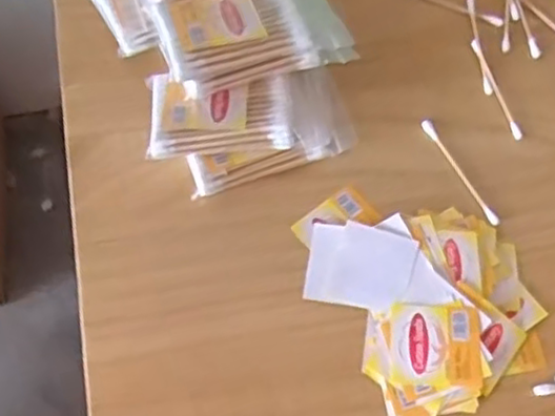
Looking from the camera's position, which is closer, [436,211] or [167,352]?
[167,352]

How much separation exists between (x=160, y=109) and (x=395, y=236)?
0.138 m

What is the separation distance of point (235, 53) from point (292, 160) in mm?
67

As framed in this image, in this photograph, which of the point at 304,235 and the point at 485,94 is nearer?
the point at 304,235

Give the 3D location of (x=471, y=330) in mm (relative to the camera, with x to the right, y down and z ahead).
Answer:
(94, 60, 348)

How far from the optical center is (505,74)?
1.412 feet

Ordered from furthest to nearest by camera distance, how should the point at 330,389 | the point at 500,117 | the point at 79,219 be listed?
the point at 500,117 → the point at 79,219 → the point at 330,389

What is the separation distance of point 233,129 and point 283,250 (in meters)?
0.067

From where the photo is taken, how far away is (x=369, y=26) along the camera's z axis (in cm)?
44.5

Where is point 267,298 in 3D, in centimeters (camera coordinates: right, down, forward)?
(-0.5, 4.5, 36.1)

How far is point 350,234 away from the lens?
37.2cm

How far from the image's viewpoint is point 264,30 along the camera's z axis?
0.361m

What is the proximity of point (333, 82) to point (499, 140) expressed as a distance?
0.331ft

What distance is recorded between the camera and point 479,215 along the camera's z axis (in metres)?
0.385

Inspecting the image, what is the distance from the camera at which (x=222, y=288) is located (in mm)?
363

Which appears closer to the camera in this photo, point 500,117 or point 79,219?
point 79,219

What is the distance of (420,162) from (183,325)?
15.9cm

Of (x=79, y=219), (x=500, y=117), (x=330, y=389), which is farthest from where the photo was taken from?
(x=500, y=117)

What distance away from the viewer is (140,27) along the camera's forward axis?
0.390m

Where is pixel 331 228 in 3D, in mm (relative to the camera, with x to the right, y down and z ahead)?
(28, 11, 374)

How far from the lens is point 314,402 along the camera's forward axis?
337mm

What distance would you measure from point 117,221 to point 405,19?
0.717 ft

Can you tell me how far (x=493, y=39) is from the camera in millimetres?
443
